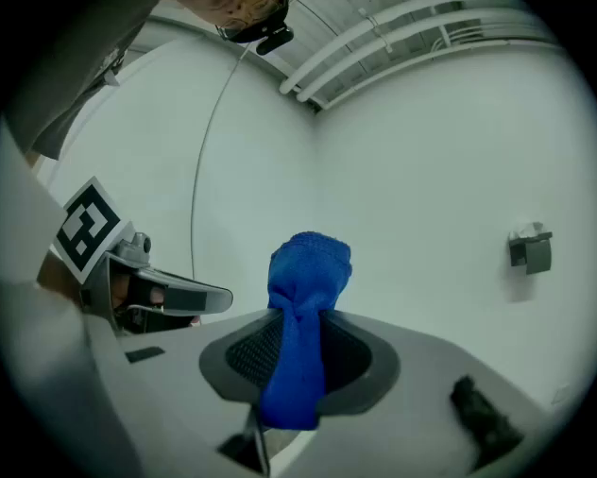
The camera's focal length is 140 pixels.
- Estimate the camera's range to point (366, 180).
- 76.0 cm.
- how far apart point (284, 134) and point (366, 180)
- 64.4 cm.
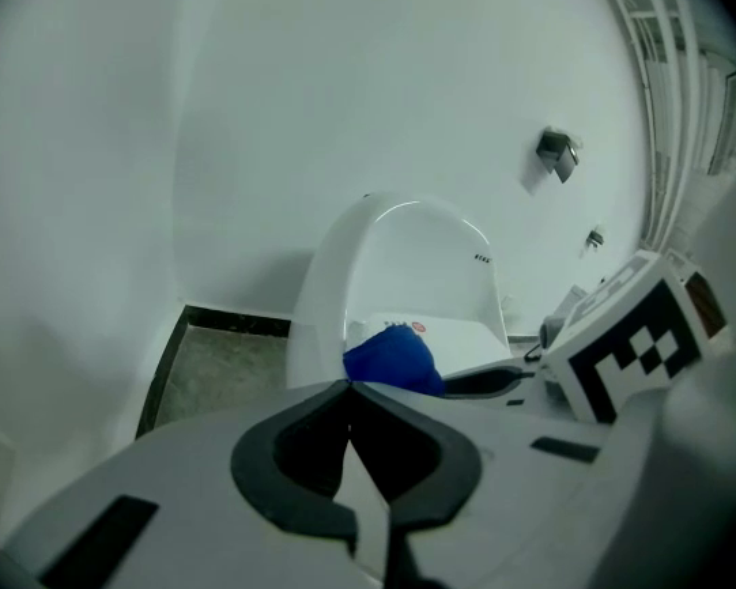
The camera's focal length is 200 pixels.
- Estimate the camera's range to point (422, 344).
- 17.5 cm.
- how far apart point (329, 216) and point (397, 374)
- 47.1 cm.
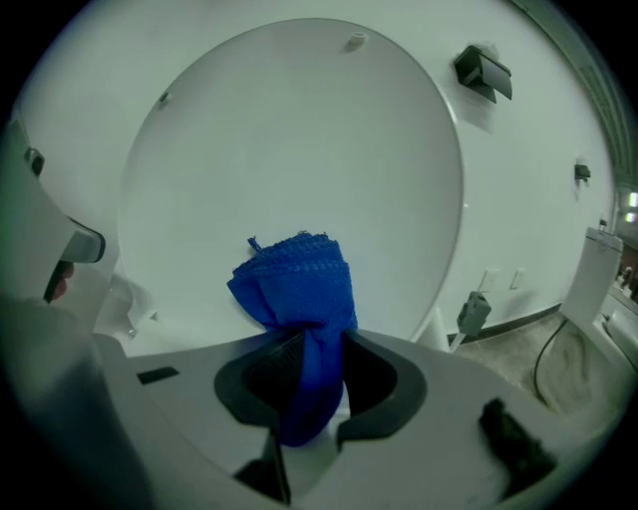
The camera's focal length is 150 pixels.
- Estimate the camera's range to point (243, 166).
- 13.5 cm.
- how far apart point (300, 202) and point (344, 253)
- 6.0 cm.
